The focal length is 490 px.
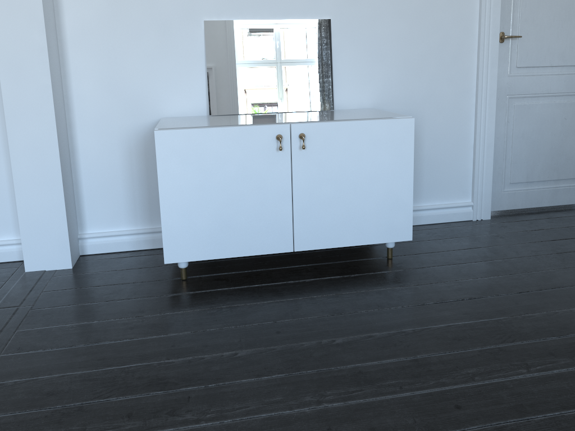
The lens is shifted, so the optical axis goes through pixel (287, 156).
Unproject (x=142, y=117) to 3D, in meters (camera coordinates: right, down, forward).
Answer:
(-0.78, -0.21, 2.66)

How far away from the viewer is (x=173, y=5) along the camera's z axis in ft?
8.50

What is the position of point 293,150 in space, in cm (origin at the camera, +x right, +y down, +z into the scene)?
(3, -3, 227)

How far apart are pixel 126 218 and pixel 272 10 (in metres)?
1.40

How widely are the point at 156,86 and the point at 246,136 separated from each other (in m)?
0.73

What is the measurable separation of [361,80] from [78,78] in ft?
5.04

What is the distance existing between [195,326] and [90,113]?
1309 millimetres

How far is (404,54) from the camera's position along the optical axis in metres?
2.87

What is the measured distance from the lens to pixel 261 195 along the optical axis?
7.46ft

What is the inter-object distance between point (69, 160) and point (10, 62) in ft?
1.86

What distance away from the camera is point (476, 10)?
9.51ft

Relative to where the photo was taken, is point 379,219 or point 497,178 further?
point 497,178

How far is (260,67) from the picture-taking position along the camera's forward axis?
2.70 meters

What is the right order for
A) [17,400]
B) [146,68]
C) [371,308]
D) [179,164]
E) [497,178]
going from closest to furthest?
1. [17,400]
2. [371,308]
3. [179,164]
4. [146,68]
5. [497,178]

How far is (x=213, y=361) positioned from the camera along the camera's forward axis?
1.70 metres

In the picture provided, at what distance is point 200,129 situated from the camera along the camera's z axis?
7.13 feet

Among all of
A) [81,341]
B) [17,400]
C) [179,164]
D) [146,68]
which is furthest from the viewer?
[146,68]

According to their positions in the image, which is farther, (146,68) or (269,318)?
(146,68)

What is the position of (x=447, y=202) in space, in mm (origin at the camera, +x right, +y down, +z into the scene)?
(996, 289, 3084)

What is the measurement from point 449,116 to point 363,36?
28.6 inches

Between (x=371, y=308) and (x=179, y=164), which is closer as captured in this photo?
(x=371, y=308)

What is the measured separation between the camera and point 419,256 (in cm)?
256

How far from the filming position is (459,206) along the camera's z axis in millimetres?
3077
